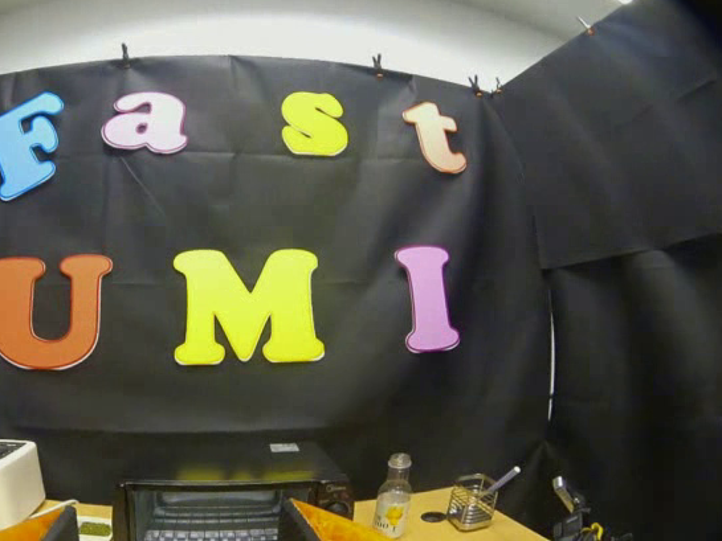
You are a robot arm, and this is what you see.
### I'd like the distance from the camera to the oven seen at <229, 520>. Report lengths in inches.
Its depth is about 22.2 inches.

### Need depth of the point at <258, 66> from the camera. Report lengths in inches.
Approximately 43.4 inches.

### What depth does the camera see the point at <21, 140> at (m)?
Maybe 0.782 meters.

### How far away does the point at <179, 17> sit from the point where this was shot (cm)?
113.8 centimeters.

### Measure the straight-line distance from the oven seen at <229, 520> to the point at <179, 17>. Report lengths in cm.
Looks like 162.6 centimeters.

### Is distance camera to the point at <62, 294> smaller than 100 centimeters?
yep

